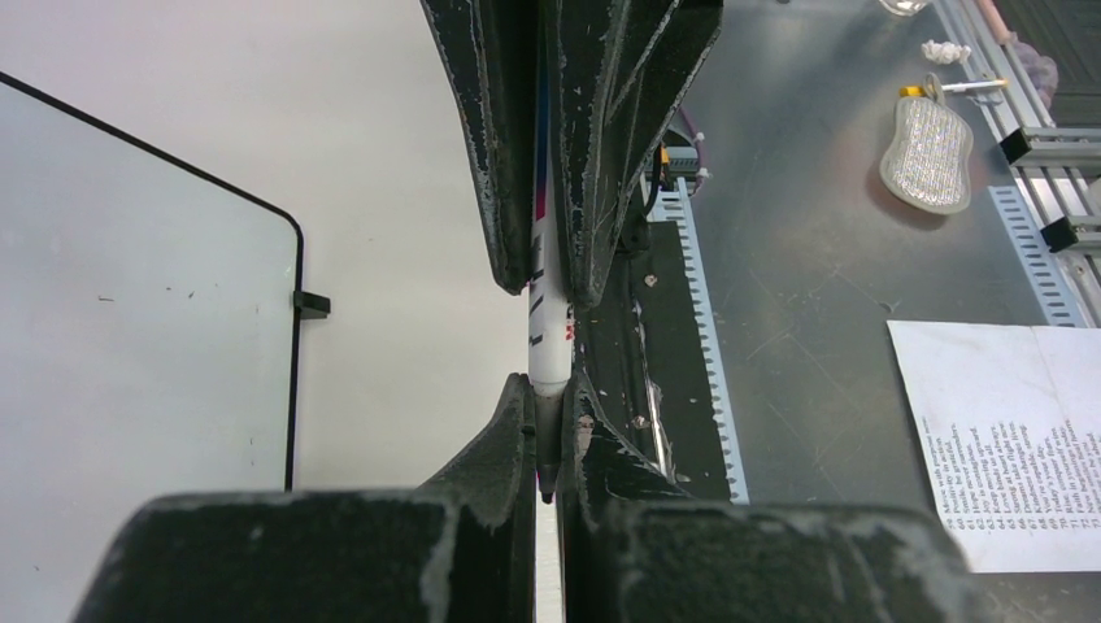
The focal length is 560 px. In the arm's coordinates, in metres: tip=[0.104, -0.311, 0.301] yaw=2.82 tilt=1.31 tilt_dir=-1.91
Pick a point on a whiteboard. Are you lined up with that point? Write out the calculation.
Whiteboard: at (151, 260)
Going straight down, the gripper lands at: (552, 383)
Gap right in the image ≈ -0.228 m
Gap up in the image ≈ 0.121 m
Image right, in the arm's axes = (cos(yaw), sin(yaw)) = (cos(2.82), sin(2.82)) = (-0.949, 0.316)
Image up, in the arm's axes = (-sin(yaw), cos(yaw)) = (-0.316, -0.949)
Move = gap right × image right + gap up × image up = -0.228 × (-0.949, 0.316) + 0.121 × (-0.316, -0.949) = (0.178, -0.187) m
Target = tip + move = (0.104, -0.311) + (0.178, -0.187) = (0.282, -0.498) m
Distance to move = √(0.178² + (-0.187)²) = 0.258 m
Lined up (within 0.02 m)? 0.258 ≥ 0.02, so no
